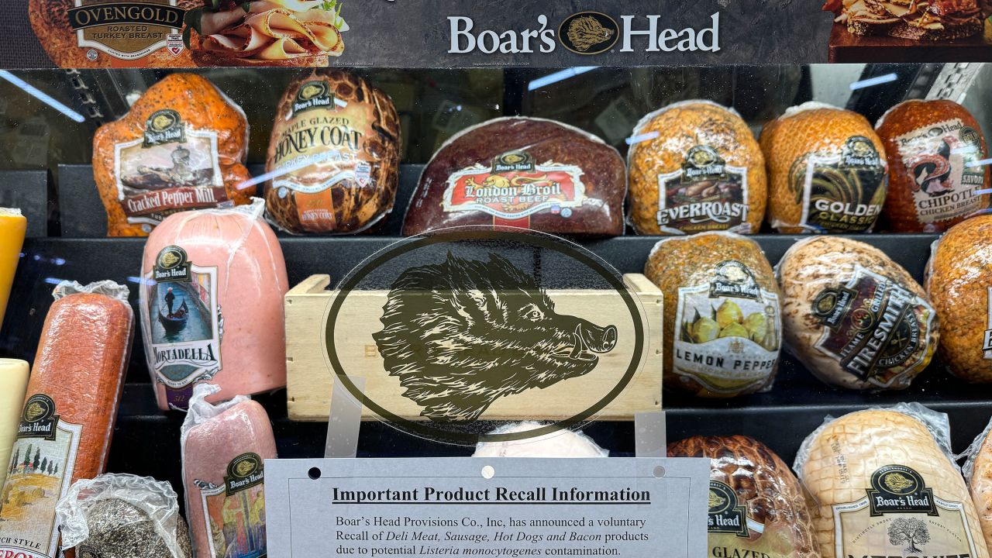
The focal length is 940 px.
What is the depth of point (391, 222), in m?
1.000
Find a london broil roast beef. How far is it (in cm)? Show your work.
Location: (521, 180)
Edge pixels: (417, 187), (625, 179)
Apparent size = √((625 - 417)² + (187 - 179)²) = 208 px
True size ≈ 20.2 cm
Distance = focal length · true size / apparent size = 940 · 20.2 / 208 = 91.3 cm
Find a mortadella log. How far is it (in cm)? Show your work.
Location: (213, 304)
Edge pixels: (211, 400), (217, 209)
Apparent size = √((217 - 211)² + (400 - 209)²) = 191 px
True size ≈ 18.0 cm
Distance = focal length · true size / apparent size = 940 · 18.0 / 191 = 88.6 cm
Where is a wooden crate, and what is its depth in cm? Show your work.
Location: (506, 408)
Edge pixels: (286, 352), (661, 360)
Apparent size = √((661 - 286)² + (360 - 352)²) = 375 px
True size ≈ 30.7 cm
Distance = focal length · true size / apparent size = 940 · 30.7 / 375 = 77.0 cm
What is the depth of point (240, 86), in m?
0.883
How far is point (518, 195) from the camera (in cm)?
89.0
